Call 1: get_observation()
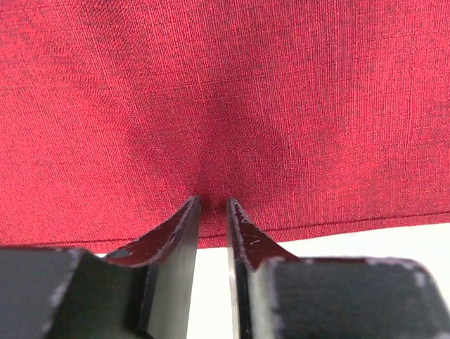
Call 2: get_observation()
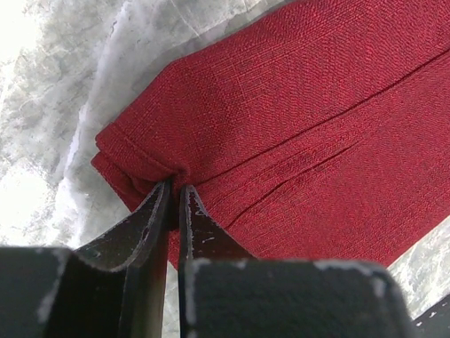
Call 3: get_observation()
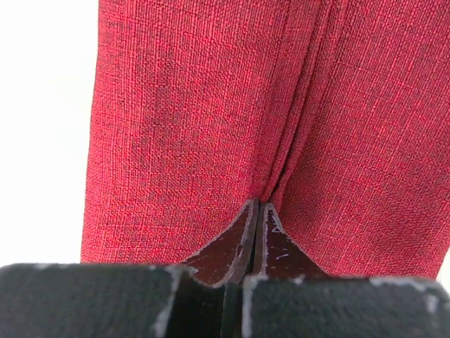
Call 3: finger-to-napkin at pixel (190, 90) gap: 5.8 cm
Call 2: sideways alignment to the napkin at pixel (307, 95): 5.7 cm right
